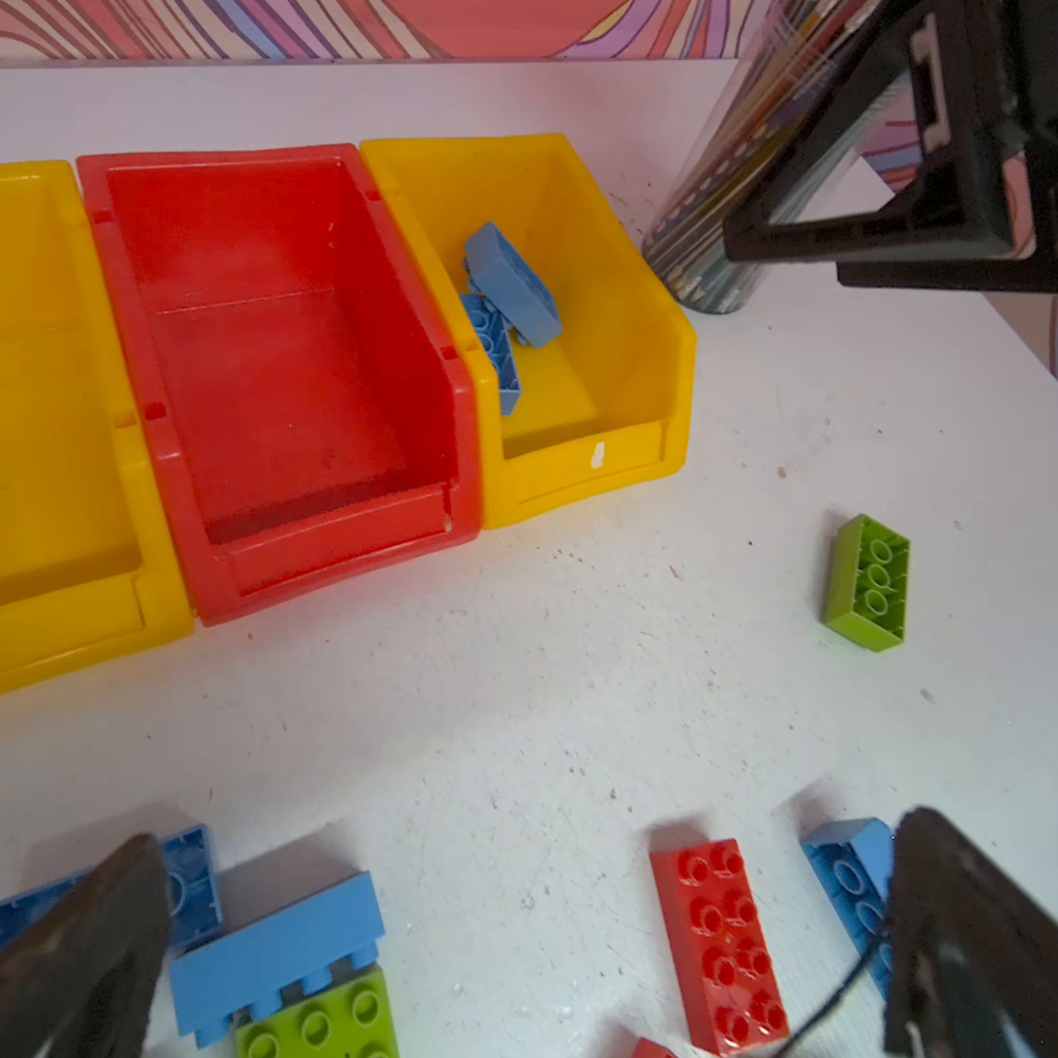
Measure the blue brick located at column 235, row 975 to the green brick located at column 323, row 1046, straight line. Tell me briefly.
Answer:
3.6 centimetres or so.
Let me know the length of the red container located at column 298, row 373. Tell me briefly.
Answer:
Roughly 18.1 centimetres at its longest.
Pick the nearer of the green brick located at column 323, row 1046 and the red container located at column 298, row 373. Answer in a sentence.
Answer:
The green brick is closer.
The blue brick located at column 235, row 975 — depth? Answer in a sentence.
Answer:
It's 19.6 centimetres away.
